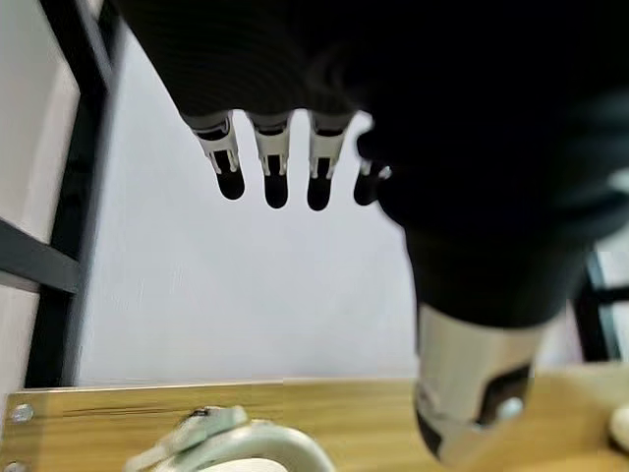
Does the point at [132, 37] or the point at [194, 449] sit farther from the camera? the point at [132, 37]
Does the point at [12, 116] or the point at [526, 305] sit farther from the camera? the point at [12, 116]
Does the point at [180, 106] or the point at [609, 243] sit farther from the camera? the point at [609, 243]
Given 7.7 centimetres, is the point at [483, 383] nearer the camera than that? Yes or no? yes
